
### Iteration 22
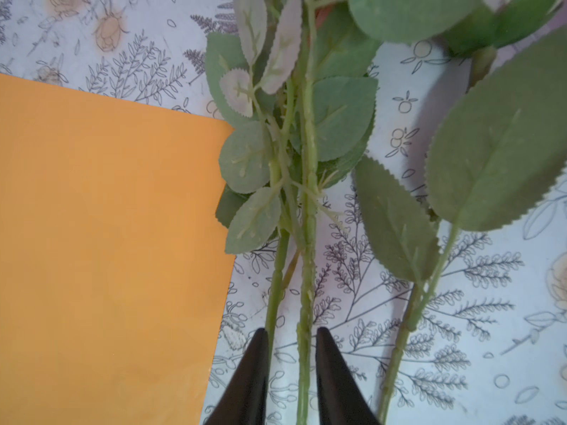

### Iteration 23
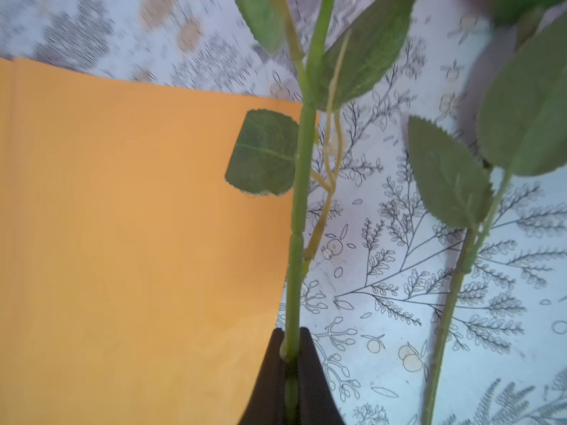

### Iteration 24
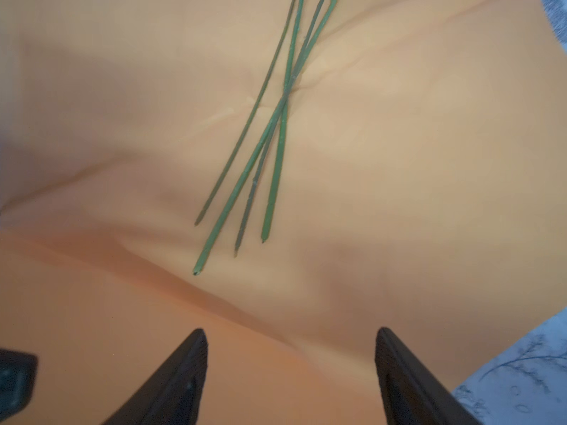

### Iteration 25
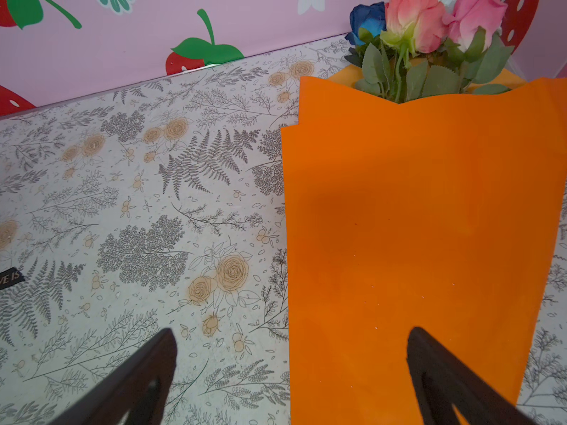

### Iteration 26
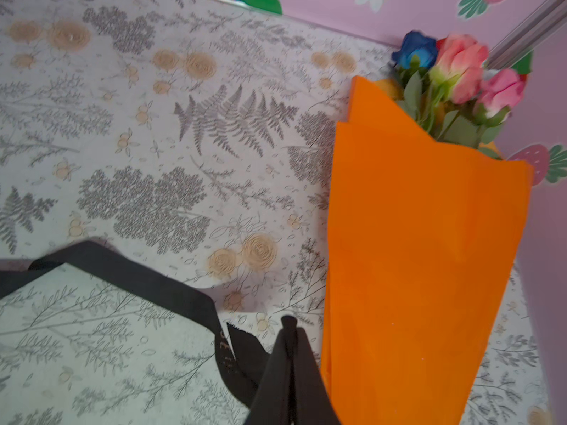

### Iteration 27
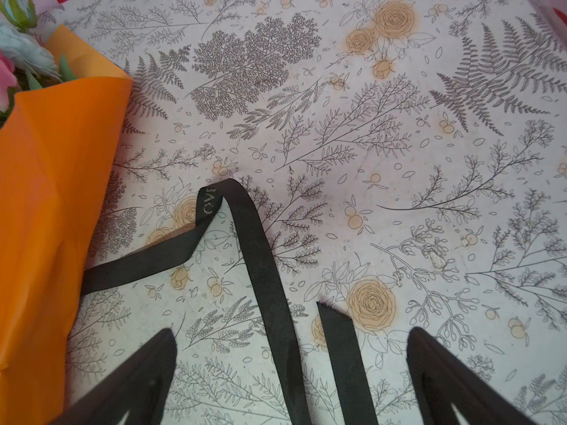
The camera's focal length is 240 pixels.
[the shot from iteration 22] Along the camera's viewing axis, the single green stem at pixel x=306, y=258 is ten centimetres out.
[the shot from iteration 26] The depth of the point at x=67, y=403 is twenty-one centimetres.
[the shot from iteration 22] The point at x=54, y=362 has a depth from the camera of fifteen centimetres.
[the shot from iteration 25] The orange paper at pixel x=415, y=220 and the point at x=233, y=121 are twenty-eight centimetres apart.
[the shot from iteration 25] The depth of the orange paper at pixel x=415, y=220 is twenty-three centimetres.
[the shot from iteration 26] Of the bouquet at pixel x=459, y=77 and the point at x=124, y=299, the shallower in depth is the point at x=124, y=299.
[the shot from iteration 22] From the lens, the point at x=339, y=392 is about six centimetres away.
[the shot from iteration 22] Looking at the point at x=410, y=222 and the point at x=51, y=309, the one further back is the point at x=51, y=309.
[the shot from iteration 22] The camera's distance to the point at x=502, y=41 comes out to nine centimetres.
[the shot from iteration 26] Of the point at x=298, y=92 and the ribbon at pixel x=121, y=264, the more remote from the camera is the point at x=298, y=92.
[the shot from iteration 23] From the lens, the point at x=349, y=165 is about fourteen centimetres away.
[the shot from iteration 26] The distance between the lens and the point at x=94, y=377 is twenty-two centimetres.
